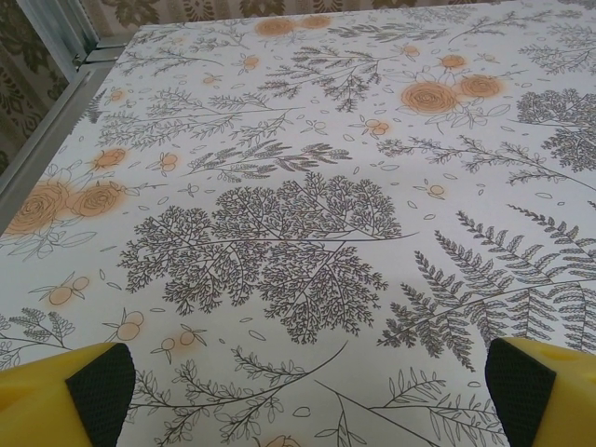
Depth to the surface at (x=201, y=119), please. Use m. 0.276 metres.
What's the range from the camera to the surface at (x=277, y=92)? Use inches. 11.4 inches.
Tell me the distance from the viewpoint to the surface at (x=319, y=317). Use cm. 17.2 centimetres.
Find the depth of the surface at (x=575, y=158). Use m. 0.220 metres.
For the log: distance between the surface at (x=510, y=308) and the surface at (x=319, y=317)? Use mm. 89 millimetres.
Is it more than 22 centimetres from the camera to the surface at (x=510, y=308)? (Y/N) N.
